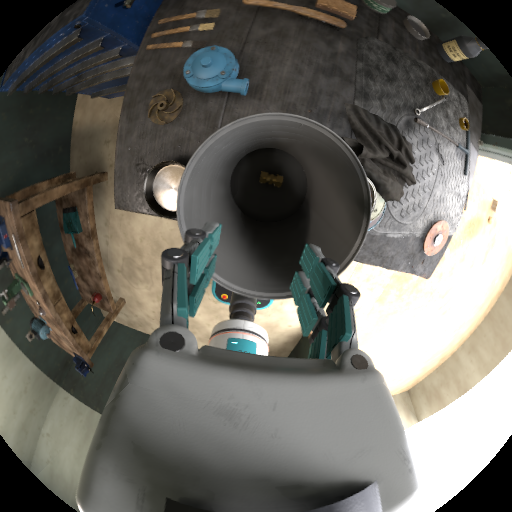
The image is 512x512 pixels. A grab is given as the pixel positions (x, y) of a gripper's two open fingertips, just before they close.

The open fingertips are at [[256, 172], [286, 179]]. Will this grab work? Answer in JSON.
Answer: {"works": true}

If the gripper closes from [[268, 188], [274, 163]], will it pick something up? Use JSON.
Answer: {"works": false, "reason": "blocked"}

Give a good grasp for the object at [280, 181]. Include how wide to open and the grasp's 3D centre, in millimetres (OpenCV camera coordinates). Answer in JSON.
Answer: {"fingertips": [[258, 174], [283, 182]], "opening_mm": 65, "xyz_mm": [36, -186, 426]}

